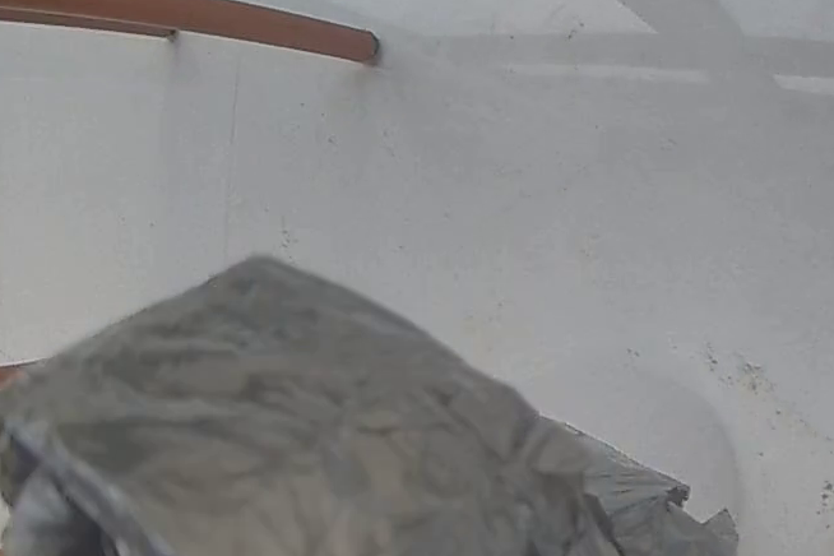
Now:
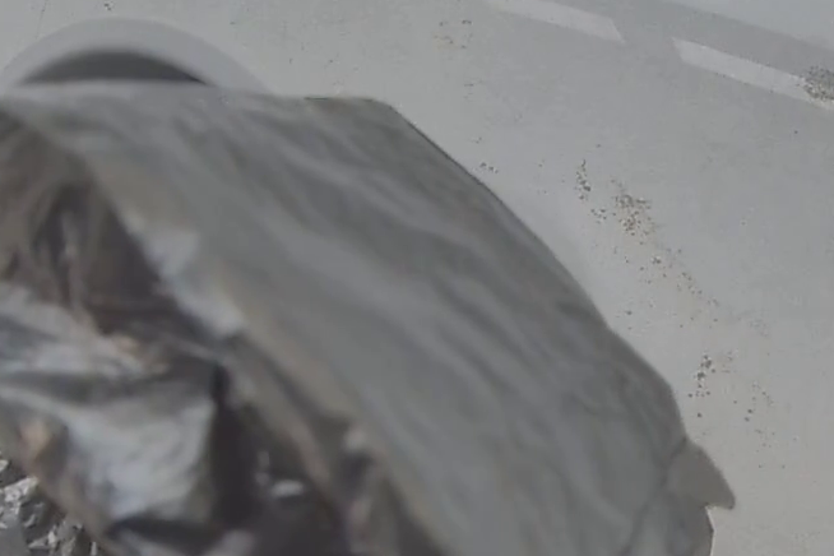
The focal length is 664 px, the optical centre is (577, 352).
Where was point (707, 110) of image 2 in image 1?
[799, 287]
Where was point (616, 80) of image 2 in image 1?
[723, 271]
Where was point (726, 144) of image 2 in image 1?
[819, 313]
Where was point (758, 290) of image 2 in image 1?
out of view
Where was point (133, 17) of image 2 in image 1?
[309, 238]
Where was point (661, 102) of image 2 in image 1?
[762, 285]
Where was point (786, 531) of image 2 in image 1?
out of view
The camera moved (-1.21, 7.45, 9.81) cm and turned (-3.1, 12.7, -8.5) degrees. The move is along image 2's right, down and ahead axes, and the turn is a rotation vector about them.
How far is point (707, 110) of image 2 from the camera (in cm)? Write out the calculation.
In image 1: (799, 287)
Lens distortion: too large to triangulate
Estimated depth ≈ 32.4 cm
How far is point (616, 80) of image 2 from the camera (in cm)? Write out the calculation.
In image 1: (723, 271)
Lens distortion: too large to triangulate
Estimated depth ≈ 33.4 cm
